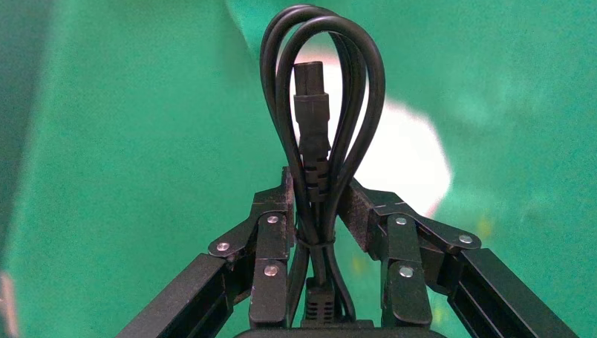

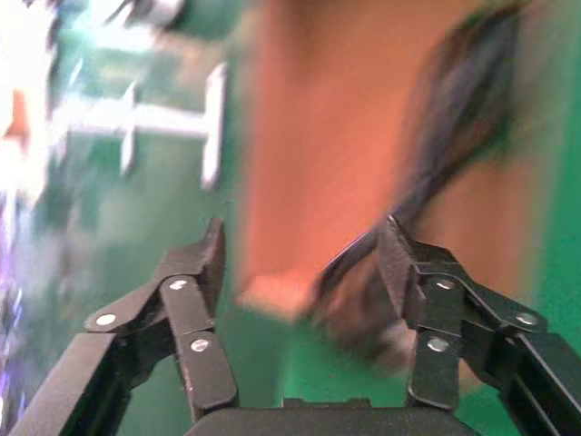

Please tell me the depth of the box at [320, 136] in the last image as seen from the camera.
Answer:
0.279 metres
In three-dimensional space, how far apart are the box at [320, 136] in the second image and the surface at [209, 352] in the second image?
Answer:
0.211 metres
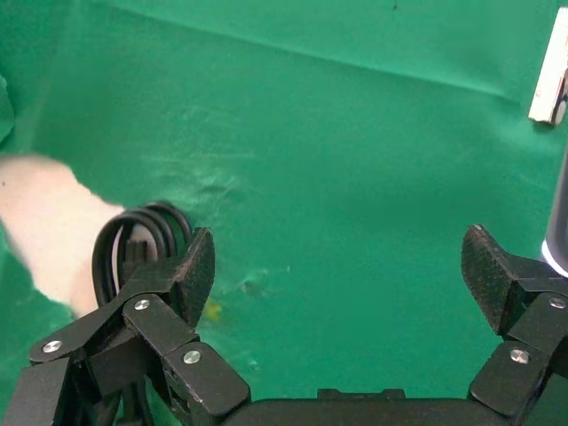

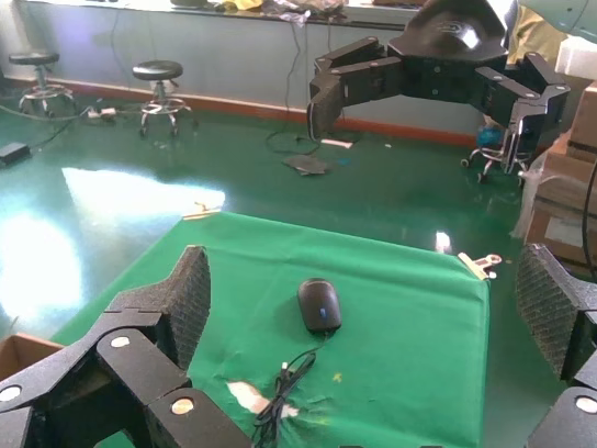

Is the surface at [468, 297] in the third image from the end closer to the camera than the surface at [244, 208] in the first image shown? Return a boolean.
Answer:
true
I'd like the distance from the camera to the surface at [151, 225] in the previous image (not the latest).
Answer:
0.248 metres
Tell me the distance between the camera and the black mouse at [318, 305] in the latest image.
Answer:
0.673 metres
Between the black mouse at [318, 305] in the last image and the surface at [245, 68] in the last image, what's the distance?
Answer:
2.850 metres
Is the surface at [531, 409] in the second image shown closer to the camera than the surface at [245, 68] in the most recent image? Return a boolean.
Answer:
true
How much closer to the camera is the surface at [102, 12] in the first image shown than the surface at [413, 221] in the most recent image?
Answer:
1.941 metres
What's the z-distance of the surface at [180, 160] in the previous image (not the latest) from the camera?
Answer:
0.259 metres
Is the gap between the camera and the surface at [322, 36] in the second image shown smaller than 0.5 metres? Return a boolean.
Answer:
true
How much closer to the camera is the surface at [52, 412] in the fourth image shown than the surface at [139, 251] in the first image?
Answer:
0.203 metres
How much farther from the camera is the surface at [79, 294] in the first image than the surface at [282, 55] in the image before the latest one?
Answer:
0.074 metres
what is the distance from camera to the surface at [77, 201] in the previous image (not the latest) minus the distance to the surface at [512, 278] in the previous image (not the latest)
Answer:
0.154 metres
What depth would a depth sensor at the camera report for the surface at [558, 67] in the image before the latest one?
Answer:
0.229 metres
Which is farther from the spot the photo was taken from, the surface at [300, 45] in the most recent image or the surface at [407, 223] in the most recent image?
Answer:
the surface at [300, 45] in the most recent image
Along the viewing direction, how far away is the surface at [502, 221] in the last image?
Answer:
2.196 metres
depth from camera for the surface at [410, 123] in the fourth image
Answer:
3.076 metres
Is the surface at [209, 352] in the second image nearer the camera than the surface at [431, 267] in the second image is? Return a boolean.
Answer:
true
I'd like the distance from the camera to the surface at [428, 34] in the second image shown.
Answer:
0.222 metres
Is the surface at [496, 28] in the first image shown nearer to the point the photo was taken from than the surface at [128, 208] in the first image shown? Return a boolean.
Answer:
true
